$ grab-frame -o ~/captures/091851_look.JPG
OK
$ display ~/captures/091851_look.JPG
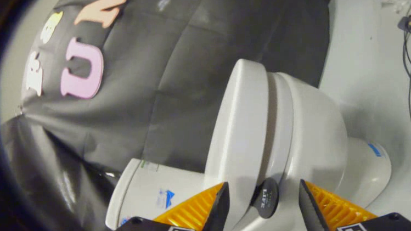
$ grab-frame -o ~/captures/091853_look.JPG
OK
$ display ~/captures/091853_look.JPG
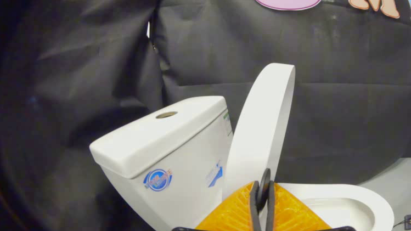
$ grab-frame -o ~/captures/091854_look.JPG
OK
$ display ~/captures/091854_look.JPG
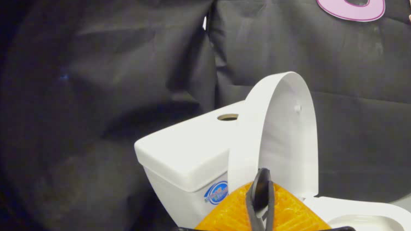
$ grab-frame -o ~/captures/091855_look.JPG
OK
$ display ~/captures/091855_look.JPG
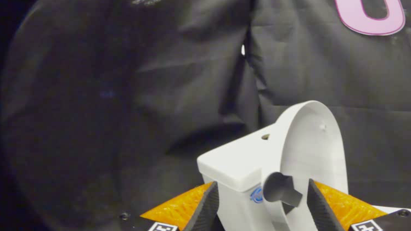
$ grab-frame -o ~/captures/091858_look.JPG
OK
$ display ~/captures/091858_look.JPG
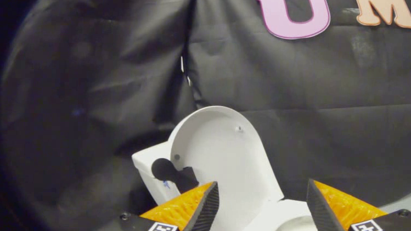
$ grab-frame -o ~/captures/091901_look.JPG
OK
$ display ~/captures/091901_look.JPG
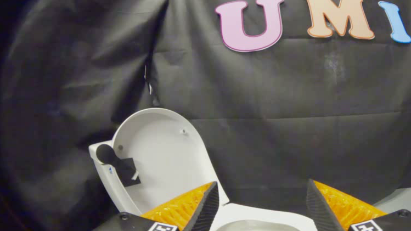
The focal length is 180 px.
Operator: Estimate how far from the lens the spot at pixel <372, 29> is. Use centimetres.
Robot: 42.6 cm.
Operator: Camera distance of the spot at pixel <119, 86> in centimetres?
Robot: 65.5 cm.
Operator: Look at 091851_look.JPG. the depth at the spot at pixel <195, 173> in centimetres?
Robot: 58.7 cm.
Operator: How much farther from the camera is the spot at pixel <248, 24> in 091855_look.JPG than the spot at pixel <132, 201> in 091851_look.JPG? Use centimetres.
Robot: 18.9 cm.
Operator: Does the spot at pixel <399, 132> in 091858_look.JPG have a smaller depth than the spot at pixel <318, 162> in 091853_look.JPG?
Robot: Yes.
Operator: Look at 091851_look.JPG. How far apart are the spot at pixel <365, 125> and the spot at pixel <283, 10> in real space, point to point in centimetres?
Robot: 62.3 cm.
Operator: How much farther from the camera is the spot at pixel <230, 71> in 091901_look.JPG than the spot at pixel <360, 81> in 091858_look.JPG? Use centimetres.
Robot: 26.5 cm.
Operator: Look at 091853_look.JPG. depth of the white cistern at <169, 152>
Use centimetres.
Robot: 26.5 cm.
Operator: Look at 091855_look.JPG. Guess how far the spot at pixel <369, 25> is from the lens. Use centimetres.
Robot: 34.1 cm.
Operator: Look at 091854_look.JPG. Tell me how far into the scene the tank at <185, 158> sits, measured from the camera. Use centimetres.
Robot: 18.6 cm.
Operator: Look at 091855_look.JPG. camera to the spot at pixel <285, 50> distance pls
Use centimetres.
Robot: 58.5 cm.
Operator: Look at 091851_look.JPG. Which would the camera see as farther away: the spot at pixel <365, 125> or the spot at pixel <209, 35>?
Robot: The spot at pixel <209, 35>.
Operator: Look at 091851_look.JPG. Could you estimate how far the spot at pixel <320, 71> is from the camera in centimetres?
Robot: 64.9 cm.
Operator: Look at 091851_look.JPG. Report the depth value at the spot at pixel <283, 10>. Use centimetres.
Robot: 58.9 cm.
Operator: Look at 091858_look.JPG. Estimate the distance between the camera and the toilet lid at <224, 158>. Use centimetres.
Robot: 46.2 cm.
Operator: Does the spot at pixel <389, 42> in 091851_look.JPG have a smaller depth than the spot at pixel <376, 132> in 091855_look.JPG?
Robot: Yes.
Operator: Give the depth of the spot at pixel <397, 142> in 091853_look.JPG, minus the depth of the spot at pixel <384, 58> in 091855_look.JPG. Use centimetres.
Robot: 16.0 cm.
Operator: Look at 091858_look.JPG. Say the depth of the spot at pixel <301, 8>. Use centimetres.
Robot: 49.9 cm.
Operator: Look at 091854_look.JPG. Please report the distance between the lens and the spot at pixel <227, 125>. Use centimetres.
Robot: 27.5 cm.
